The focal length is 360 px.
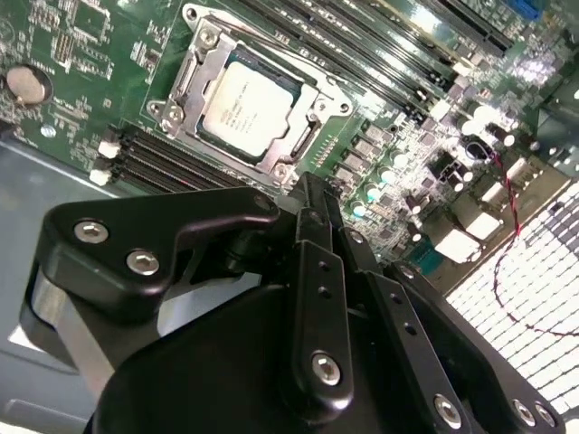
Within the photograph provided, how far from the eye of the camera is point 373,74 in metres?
0.19

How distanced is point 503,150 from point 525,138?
0.042 ft

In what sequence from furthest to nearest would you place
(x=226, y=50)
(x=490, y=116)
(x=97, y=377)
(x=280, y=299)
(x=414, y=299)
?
(x=490, y=116) → (x=226, y=50) → (x=414, y=299) → (x=280, y=299) → (x=97, y=377)

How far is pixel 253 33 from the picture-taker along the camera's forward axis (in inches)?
7.21

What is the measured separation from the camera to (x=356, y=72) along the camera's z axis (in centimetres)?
19.3

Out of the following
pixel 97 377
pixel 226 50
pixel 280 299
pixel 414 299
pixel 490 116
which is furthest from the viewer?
pixel 490 116

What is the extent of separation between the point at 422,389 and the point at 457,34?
181mm

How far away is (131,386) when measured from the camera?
0.05m

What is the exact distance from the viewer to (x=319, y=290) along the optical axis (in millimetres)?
84

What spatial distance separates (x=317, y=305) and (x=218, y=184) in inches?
6.51

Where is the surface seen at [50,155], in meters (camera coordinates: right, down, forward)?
(-0.151, -0.038, 0.225)

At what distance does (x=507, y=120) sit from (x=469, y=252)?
0.265 ft

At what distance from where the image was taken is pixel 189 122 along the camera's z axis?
0.20 meters

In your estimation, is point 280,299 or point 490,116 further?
point 490,116

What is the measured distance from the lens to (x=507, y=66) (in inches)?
7.52

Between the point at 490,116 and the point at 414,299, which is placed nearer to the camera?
the point at 414,299

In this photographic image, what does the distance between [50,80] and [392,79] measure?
0.19 metres

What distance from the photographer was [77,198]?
8.61 inches

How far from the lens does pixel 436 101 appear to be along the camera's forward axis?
0.18m

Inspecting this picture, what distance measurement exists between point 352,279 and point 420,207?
0.454ft

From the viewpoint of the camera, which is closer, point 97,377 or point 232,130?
point 97,377

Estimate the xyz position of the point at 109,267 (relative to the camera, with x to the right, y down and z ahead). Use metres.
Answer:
(-0.033, 0.010, 0.066)

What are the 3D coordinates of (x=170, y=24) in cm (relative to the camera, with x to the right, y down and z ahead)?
(-6.1, -9.9, 18.4)
